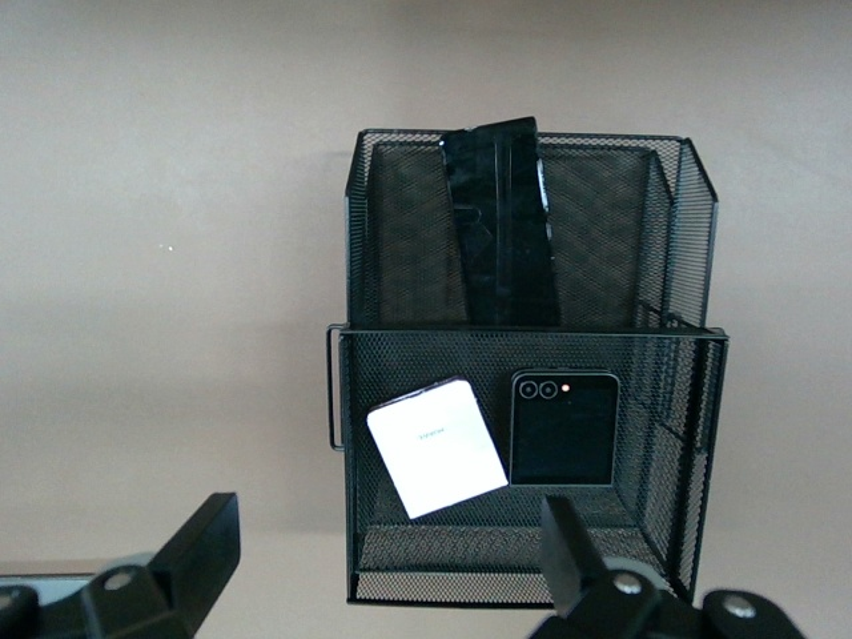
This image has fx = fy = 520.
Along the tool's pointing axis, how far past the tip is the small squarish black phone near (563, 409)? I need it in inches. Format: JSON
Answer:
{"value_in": 7}
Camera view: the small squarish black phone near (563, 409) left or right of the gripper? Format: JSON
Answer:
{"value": "right"}
